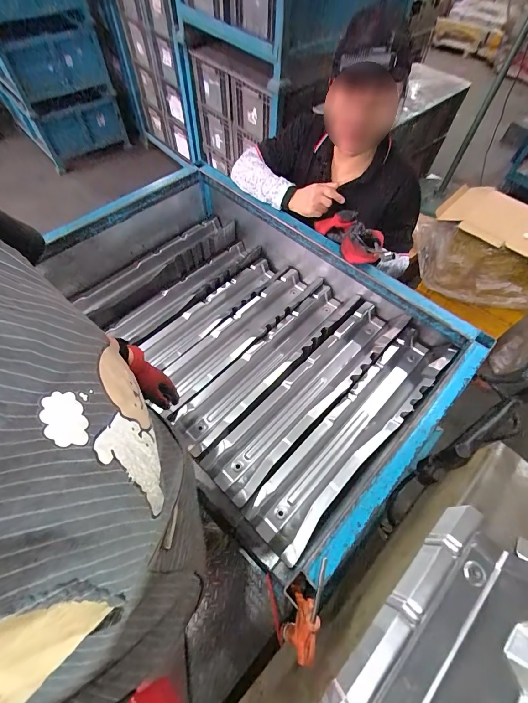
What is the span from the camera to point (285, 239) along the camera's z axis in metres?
0.980

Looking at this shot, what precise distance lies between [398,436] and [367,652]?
336mm

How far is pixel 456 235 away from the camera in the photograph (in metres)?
1.553

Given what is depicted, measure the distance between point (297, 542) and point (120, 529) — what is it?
428mm

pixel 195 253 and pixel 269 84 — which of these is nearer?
pixel 195 253

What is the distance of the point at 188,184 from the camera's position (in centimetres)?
106.2

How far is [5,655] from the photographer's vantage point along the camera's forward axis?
0.151 m

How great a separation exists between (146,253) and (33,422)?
0.987 metres

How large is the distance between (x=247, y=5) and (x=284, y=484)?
97.76 inches

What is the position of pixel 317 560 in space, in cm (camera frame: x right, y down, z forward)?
(8.1, 31.7, 48.0)

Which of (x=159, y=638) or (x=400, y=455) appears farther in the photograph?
(x=400, y=455)

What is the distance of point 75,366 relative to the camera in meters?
0.251

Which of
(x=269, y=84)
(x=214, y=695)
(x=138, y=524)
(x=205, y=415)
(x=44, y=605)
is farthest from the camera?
(x=269, y=84)

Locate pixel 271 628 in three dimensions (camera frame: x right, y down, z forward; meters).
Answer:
(0.022, 0.852, 0.979)

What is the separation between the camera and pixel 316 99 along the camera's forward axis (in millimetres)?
2021

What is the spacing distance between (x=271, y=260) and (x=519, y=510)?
92.3 cm

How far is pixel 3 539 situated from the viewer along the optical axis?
158 mm

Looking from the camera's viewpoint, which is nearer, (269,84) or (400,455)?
(400,455)

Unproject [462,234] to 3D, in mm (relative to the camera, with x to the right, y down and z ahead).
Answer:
(957, -566, 1534)

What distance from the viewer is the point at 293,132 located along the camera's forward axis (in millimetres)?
961

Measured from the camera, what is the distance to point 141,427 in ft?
0.929

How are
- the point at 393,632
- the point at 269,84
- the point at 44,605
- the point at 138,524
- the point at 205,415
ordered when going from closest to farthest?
the point at 44,605, the point at 138,524, the point at 393,632, the point at 205,415, the point at 269,84

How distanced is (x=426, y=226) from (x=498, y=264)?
38.2 cm
